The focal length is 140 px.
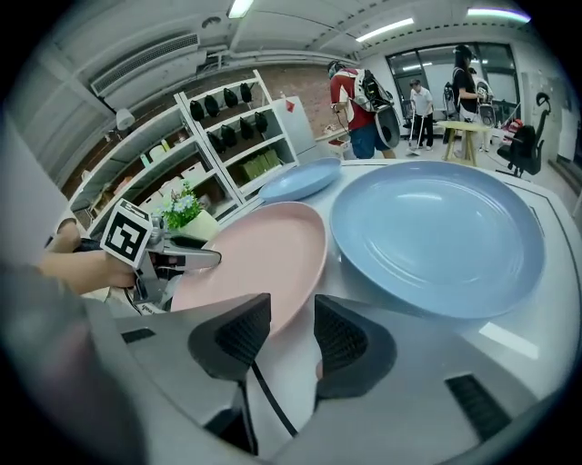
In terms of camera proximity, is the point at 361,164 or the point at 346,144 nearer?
the point at 361,164

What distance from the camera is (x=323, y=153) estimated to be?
2494mm

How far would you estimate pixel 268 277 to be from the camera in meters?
0.172

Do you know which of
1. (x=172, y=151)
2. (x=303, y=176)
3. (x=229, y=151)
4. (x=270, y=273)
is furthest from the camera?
(x=229, y=151)

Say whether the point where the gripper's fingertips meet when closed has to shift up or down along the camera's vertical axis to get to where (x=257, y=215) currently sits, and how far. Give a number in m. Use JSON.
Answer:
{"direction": "up", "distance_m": 0.076}

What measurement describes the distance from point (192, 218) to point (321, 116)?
3.666m

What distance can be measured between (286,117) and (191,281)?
2.214 meters

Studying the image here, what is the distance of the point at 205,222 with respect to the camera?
13.39 inches

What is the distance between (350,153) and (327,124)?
959mm

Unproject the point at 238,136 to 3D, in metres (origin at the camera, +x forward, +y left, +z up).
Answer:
(1.825, 0.809, 1.397)

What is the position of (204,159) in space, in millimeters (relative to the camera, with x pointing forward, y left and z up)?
(1709, 1278, 999)

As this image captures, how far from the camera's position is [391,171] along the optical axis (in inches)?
7.85

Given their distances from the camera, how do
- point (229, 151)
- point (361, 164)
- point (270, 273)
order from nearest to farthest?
point (270, 273), point (361, 164), point (229, 151)

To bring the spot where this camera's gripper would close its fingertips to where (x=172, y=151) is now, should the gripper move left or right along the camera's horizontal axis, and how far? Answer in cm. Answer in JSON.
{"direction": "left", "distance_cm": 121.2}

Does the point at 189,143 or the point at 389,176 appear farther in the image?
the point at 189,143

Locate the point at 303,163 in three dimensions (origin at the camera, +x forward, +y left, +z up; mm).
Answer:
(2044, -184, 1011)

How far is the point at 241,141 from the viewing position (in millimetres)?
1872

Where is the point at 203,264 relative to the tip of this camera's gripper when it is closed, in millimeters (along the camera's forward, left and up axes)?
(99, 141, -10)

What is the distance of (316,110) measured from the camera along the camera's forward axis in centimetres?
259.0

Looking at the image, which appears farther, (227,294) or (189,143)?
(189,143)

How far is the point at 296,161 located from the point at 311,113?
1.751 metres

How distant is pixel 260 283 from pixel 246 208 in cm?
32.8

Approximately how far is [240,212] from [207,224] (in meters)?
0.124

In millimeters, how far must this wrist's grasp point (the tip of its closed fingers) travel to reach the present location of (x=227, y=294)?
117

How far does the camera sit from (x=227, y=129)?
1.247m

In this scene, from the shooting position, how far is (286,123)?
1691 mm

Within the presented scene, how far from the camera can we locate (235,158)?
147.4cm
